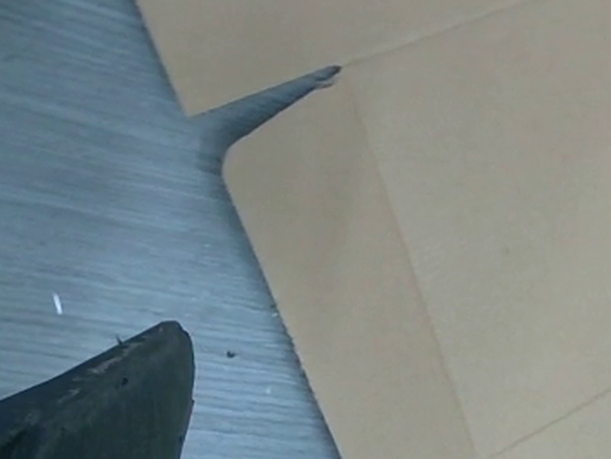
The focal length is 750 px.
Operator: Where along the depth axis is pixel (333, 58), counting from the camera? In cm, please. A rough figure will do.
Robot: 28 cm
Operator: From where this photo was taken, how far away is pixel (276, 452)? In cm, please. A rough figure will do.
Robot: 30 cm
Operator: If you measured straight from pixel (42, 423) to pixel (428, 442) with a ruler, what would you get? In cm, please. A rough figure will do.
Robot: 24 cm
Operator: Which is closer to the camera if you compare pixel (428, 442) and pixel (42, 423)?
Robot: pixel (42, 423)
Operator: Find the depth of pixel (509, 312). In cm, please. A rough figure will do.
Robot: 32 cm
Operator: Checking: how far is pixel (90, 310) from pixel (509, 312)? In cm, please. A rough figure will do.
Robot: 17 cm
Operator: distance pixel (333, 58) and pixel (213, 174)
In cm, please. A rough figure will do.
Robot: 6 cm
